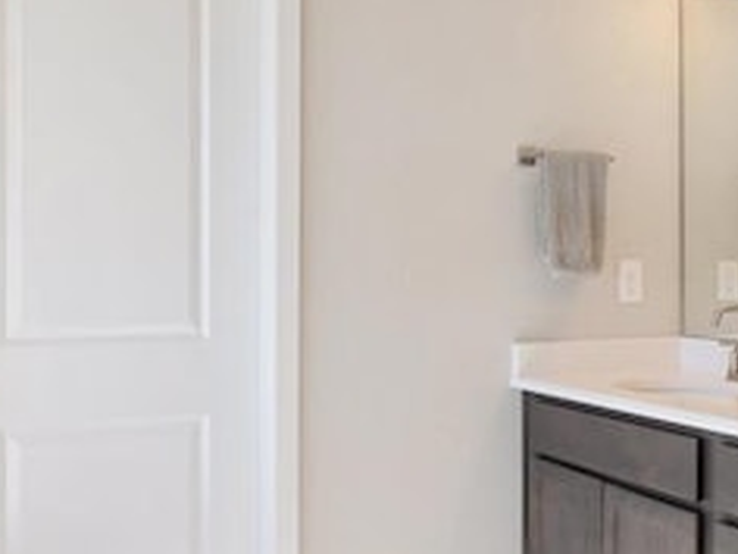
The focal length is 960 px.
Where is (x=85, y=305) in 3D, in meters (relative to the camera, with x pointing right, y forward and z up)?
(-0.62, 2.35, -0.06)

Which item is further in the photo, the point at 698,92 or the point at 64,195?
the point at 698,92

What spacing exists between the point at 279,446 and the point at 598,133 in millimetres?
1228

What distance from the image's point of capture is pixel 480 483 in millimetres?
2591

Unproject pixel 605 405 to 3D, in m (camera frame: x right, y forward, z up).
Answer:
(0.55, 2.18, -0.30)

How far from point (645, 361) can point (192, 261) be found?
1290 mm

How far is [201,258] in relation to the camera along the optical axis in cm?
241

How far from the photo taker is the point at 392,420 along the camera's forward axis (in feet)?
8.24

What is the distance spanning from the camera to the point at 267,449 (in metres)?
2.43

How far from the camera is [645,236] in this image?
275cm

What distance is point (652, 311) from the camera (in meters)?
2.76

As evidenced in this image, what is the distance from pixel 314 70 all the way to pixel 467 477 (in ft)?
3.69

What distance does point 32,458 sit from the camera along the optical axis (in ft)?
7.62

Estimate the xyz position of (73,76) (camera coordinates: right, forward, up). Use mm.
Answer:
(-636, 2327, 448)

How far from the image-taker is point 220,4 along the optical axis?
2426 millimetres

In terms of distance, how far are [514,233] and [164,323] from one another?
92cm

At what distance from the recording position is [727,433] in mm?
1781

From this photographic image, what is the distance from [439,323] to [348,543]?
597 millimetres

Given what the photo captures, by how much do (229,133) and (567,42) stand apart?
968mm
